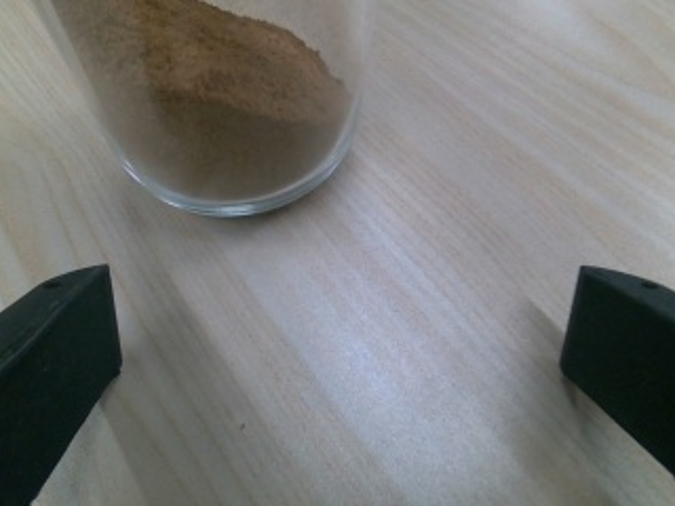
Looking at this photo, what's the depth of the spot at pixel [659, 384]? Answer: 0.081 meters.
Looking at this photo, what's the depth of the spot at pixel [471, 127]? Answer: 0.182 meters.
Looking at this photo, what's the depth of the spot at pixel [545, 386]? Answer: 0.135 meters.
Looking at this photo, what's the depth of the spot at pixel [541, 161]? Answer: 0.177 meters.
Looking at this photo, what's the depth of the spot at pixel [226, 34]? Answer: 0.099 meters.
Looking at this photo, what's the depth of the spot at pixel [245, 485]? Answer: 0.113 meters.
